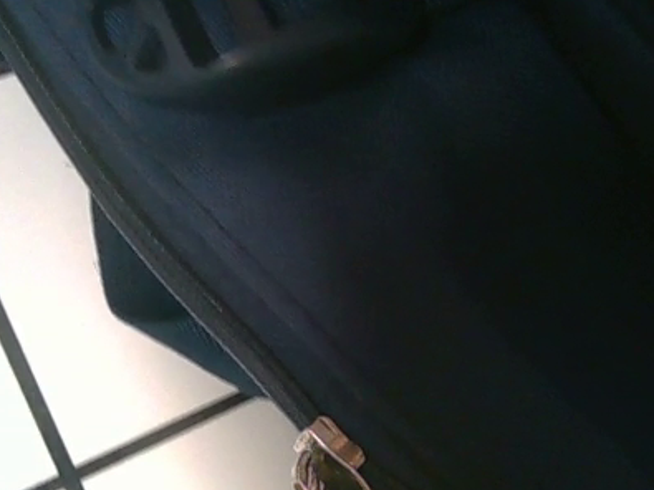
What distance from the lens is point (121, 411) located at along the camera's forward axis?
0.513 feet

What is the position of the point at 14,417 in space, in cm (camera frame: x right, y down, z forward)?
(-7.5, 4.2, 15.1)

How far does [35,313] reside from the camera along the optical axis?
0.510 feet

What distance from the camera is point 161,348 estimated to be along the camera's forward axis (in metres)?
0.161

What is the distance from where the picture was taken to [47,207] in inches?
6.28

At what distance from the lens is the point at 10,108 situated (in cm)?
16.1

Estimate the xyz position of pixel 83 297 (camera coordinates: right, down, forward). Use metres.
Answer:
(-0.060, 0.013, 0.158)

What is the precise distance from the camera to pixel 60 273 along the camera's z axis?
0.519 feet

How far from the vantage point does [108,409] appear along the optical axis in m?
0.156

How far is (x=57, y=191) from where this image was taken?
161 mm

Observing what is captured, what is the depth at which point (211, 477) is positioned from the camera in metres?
0.159
